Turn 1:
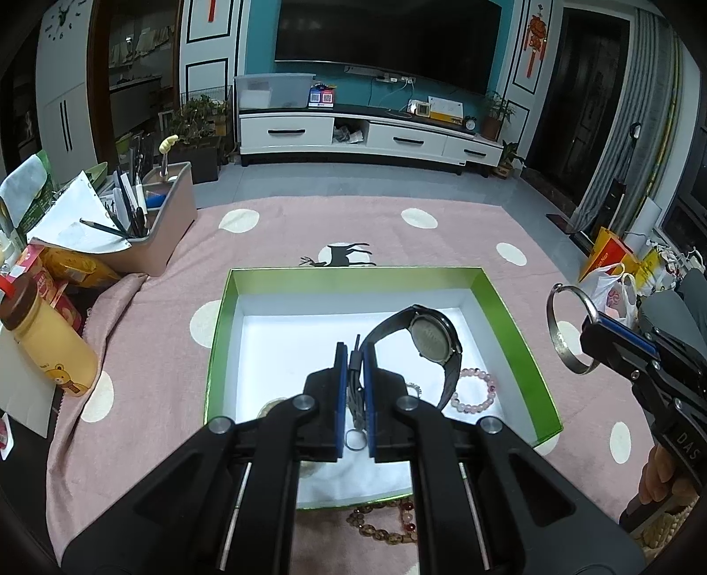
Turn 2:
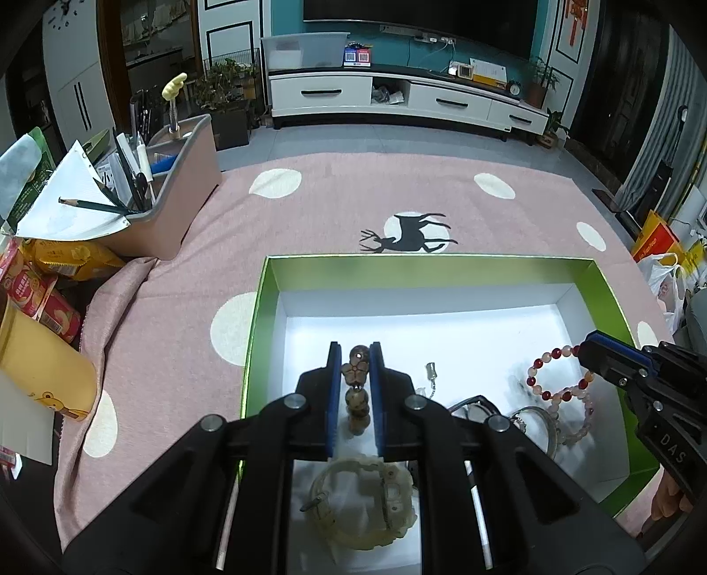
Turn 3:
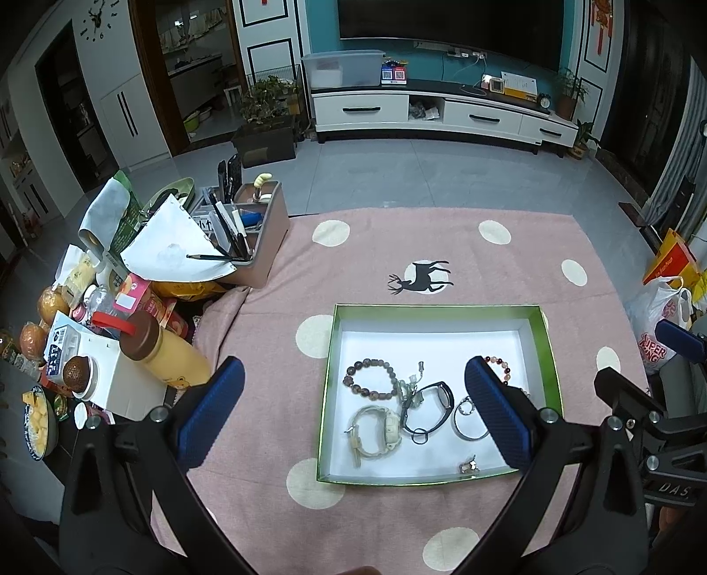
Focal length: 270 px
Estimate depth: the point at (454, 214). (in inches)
Estimated at 20.3 inches.
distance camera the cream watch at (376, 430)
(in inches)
Somewhere near 11.6 inches.
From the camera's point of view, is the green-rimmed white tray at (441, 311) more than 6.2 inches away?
yes
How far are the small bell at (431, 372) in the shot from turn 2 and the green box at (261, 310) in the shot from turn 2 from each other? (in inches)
roughly 5.1 inches
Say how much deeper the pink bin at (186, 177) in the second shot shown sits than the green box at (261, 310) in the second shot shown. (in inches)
Around 4.3 inches, I think.
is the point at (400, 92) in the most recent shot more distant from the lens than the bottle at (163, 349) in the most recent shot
yes
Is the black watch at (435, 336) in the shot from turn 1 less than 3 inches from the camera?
no
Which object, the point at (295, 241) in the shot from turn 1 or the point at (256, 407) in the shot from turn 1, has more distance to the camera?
The point at (295, 241) in the shot from turn 1, I'd say.
